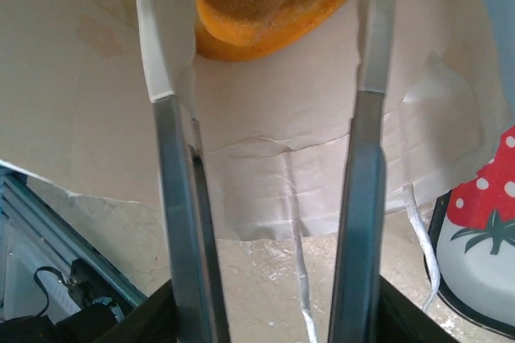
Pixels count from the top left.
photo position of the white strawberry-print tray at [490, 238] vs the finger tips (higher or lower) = Higher
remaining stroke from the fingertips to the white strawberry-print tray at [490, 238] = 10 centimeters
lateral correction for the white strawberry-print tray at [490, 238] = Right
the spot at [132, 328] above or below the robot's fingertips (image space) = Below
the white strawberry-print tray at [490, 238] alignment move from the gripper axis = Right: 14 centimeters, down: 6 centimeters
